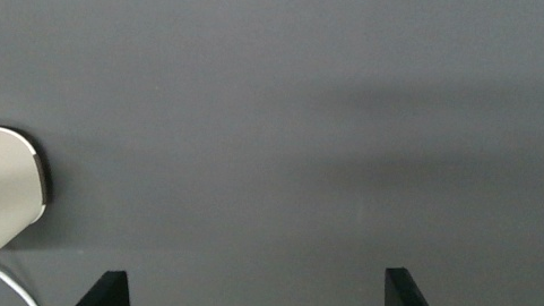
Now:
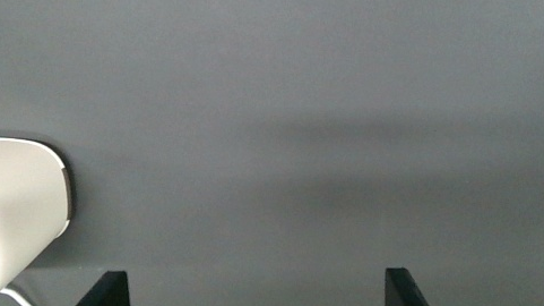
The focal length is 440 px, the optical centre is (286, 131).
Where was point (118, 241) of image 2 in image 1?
[95, 226]
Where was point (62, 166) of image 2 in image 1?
[34, 152]
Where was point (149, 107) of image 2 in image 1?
[115, 92]
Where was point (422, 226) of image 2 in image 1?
[403, 213]
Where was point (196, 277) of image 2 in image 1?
[173, 261]
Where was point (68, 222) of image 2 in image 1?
[44, 207]
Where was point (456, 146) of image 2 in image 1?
[437, 130]
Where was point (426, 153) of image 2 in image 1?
[405, 137]
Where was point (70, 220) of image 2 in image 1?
[46, 205]
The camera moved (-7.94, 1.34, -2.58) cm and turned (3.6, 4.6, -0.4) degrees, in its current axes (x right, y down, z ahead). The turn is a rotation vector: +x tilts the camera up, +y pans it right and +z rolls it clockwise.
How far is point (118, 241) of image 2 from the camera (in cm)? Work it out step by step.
In image 1: (95, 226)
Lens distortion: small
With the camera's turn undone = (95, 226) rotated by (-3.6, -4.6, 0.4) degrees = (47, 258)
Shift in x = 47 - 118 = -71 px
Pixels from centre = 47 - 286 = -239 px
Depth = (focal length * move right - pixels from centre * move ahead) / shift = (440 * (-7.94) - (-239) * (-2.58)) / (-71) = (-3493.6 - 616.62) / (-71) = -4110.22 / (-71) = 57.9 cm
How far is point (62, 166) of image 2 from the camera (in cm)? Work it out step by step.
In image 1: (34, 152)
Lens distortion: small
With the camera's turn undone = (34, 152) rotated by (-3.6, -4.6, 0.4) degrees = (-17, 180)
Shift in x = -17 - 62 = -79 px
Pixels from centre = -17 - 286 = -303 px
Depth = (focal length * move right - pixels from centre * move ahead) / shift = (440 * (-7.94) - (-303) * (-2.58)) / (-79) = (-3493.6 - 781.74) / (-79) = -4275.34 / (-79) = 54.1 cm
